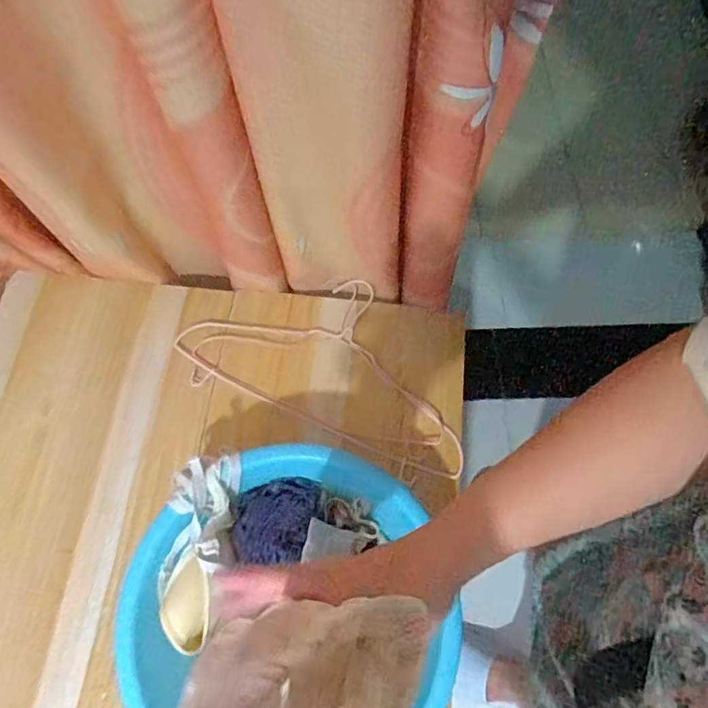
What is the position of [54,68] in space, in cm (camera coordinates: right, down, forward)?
(-28.2, -26.8, 50.7)

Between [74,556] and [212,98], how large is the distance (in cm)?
56.5

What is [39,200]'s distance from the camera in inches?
24.51

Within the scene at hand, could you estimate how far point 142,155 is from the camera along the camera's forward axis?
0.645m

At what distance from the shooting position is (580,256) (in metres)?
1.343

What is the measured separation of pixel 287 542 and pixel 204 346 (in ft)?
1.050

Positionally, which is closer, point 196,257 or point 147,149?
point 147,149

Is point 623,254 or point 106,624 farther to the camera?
point 623,254

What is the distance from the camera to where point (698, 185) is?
115.3 cm

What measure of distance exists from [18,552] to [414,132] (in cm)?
69.1

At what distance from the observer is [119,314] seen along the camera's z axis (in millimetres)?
807

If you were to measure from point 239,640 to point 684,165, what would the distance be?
122.4 centimetres

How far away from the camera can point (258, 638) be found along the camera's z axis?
22.7 cm

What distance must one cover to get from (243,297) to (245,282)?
2.3 centimetres

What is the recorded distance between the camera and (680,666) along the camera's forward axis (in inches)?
12.16

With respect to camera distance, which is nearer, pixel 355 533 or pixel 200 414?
pixel 355 533

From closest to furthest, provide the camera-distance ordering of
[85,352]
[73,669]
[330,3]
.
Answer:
[330,3] → [73,669] → [85,352]

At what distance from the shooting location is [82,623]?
642 millimetres

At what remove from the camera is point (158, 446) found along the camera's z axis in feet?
2.367

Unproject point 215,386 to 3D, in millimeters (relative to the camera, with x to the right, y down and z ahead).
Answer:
(-196, 46, 763)

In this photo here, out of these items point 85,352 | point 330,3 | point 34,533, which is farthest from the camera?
point 85,352

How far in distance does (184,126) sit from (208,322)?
32.7 cm

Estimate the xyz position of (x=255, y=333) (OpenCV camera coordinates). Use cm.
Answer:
(-14.4, -2.9, 78.6)
